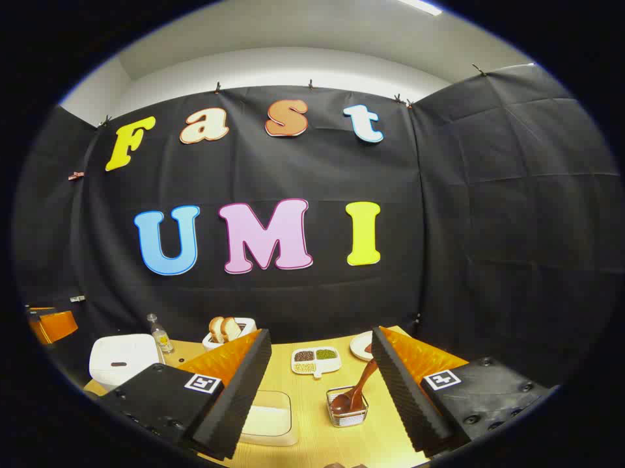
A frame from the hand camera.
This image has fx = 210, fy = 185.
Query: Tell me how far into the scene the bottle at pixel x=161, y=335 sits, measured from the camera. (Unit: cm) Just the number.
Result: 51.8
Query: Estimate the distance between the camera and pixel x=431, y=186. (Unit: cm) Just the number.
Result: 89.5
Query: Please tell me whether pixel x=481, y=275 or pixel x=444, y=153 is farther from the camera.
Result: pixel x=444, y=153
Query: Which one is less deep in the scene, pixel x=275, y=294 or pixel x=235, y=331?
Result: pixel x=235, y=331
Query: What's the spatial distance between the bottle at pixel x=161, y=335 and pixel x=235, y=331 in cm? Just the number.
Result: 33.8
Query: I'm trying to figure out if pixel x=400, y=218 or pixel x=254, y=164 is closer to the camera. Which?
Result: pixel x=254, y=164
